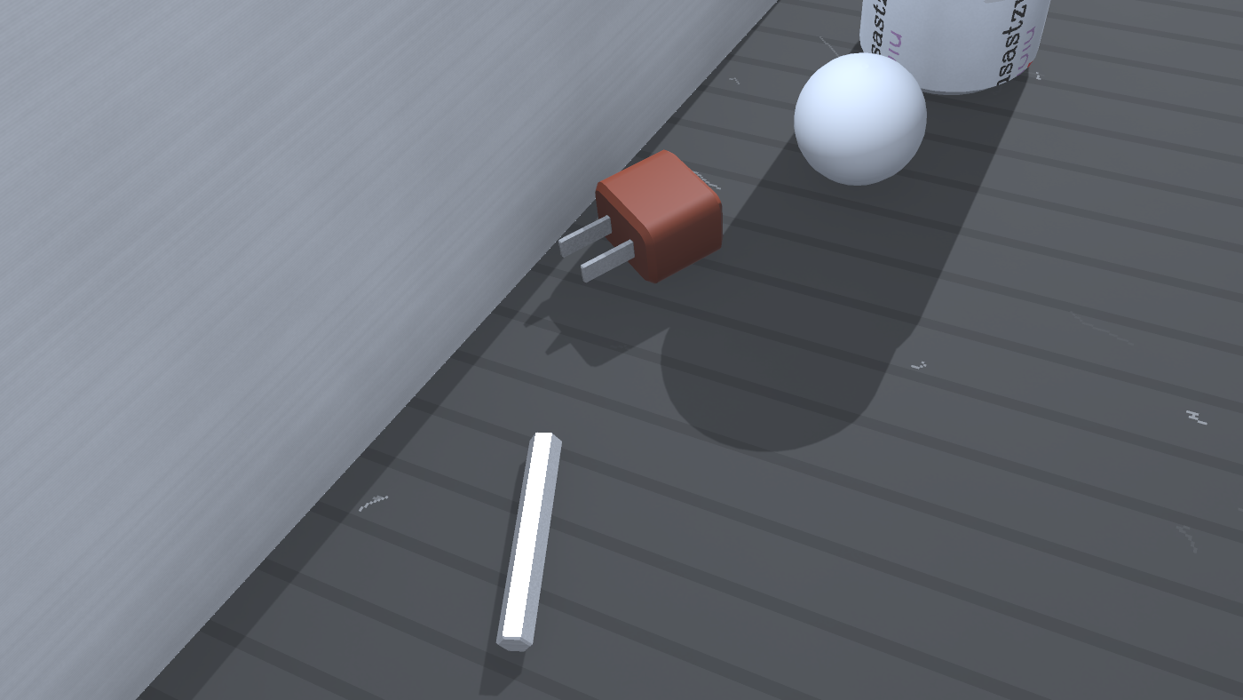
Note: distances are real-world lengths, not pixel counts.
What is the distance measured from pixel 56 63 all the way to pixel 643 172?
0.175m

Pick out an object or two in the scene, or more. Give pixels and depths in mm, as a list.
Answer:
- ball (860, 119): 314 mm

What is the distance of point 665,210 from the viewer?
0.311 m

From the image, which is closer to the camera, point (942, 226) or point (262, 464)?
point (262, 464)

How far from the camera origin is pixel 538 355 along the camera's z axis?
12.26 inches

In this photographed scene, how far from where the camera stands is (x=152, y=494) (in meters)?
0.235

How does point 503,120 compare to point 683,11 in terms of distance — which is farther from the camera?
point 683,11

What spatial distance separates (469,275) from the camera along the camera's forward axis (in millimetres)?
306

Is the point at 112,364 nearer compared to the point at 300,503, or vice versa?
the point at 112,364

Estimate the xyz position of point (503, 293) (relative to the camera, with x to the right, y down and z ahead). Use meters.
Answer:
(-0.035, -0.017, 0.325)

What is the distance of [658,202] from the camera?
31.3 centimetres

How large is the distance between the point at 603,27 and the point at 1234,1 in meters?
0.236

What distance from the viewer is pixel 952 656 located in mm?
246

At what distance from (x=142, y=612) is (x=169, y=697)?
0.024m

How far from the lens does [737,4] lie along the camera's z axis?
0.382m

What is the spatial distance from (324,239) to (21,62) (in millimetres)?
84

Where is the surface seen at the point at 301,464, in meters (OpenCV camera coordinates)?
(-0.081, 0.029, 0.275)

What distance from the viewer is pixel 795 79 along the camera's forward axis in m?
0.379
